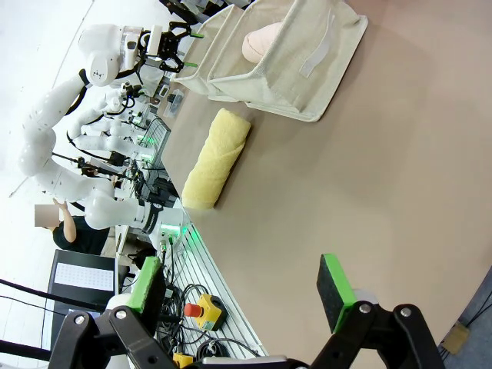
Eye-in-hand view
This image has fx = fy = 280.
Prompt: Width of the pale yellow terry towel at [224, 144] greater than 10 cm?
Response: No

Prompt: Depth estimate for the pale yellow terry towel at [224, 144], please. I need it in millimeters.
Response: 553

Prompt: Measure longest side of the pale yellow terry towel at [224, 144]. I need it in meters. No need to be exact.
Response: 0.21

